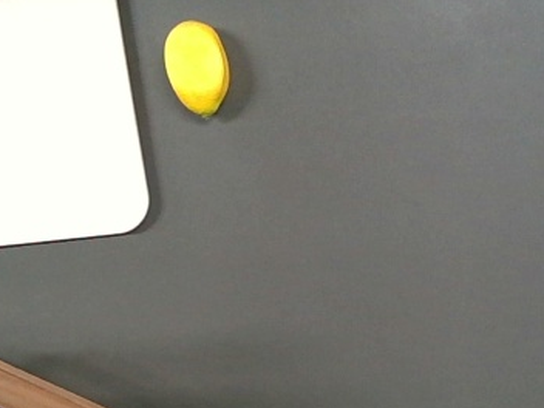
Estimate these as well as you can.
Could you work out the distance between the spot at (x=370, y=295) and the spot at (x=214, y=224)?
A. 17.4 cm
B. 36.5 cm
A. 17.4 cm
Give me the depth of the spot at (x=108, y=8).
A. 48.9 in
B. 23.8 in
B. 23.8 in
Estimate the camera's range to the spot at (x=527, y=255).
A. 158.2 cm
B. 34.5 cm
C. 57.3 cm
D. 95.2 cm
C. 57.3 cm
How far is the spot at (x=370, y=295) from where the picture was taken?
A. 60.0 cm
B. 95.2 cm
A. 60.0 cm
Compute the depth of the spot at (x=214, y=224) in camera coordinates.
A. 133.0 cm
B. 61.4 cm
B. 61.4 cm
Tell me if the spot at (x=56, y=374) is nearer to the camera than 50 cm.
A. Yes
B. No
B. No
